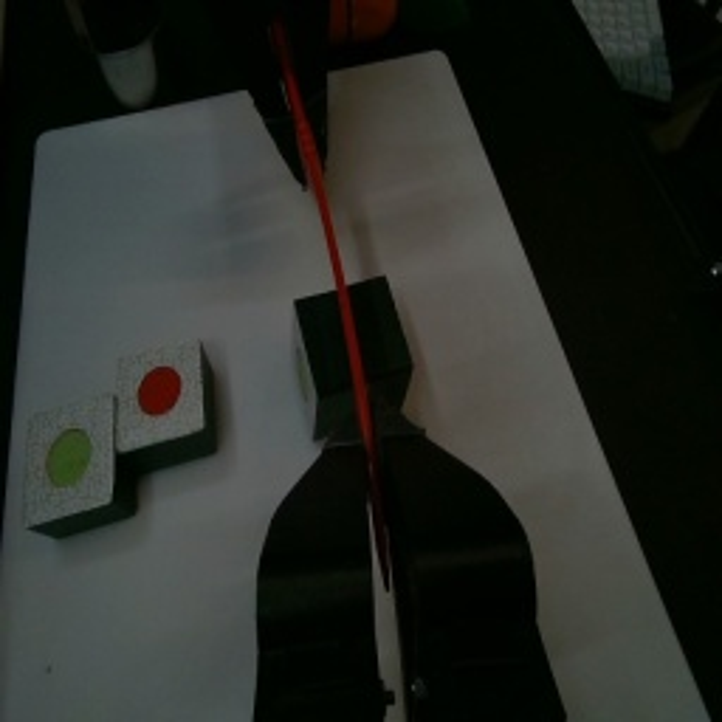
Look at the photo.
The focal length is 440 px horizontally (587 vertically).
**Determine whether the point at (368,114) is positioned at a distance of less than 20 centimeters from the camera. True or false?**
False

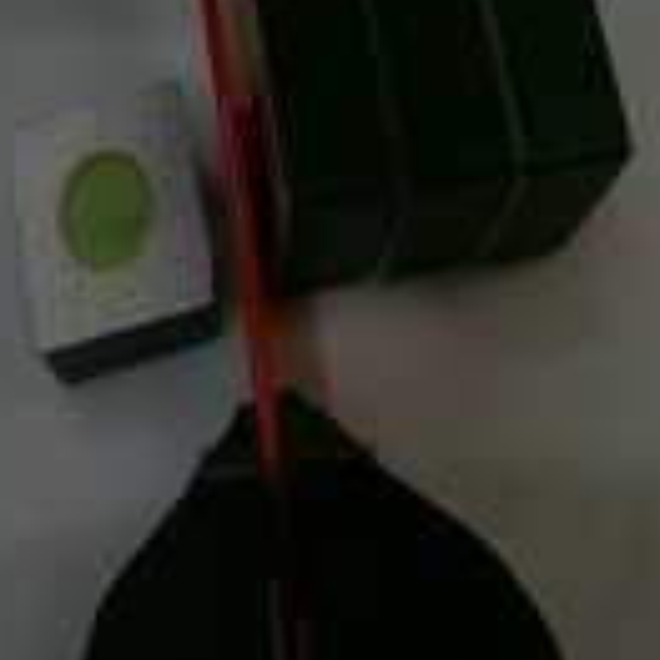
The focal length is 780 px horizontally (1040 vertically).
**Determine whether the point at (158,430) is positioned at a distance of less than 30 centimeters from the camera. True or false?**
True

